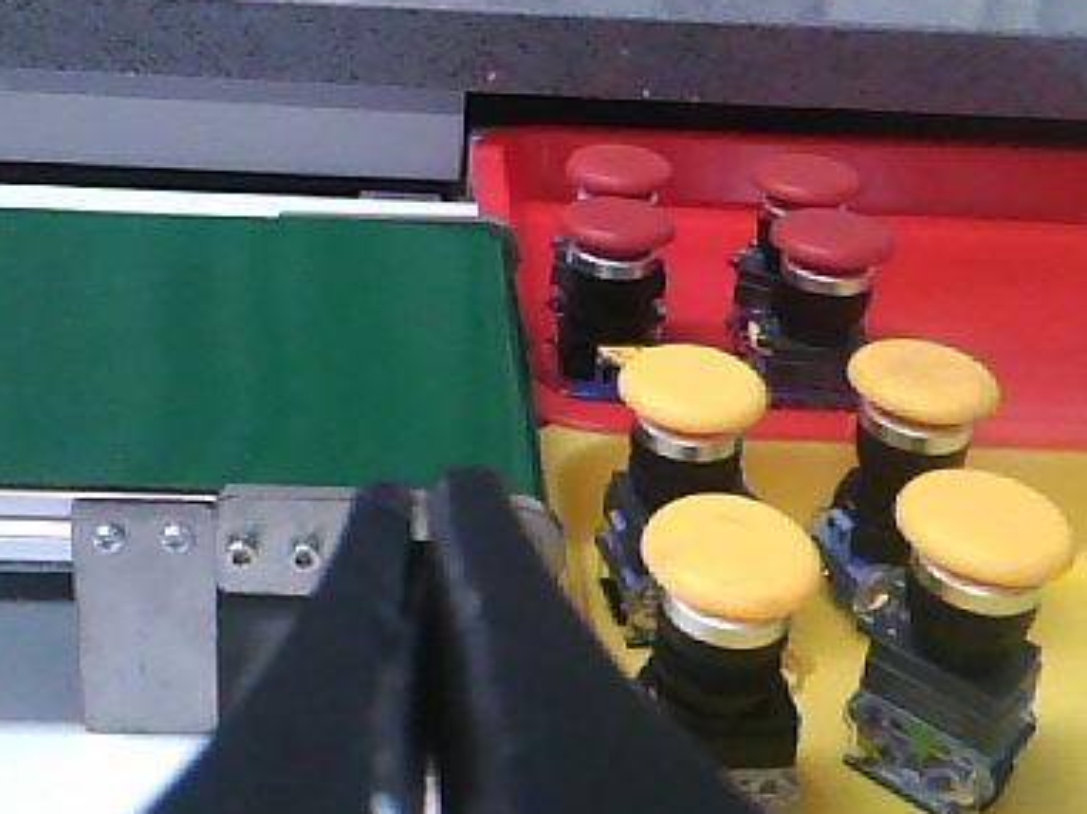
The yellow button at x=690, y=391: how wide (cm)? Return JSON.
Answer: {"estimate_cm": 4}
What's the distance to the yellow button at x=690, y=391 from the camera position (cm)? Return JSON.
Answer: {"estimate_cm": 36}
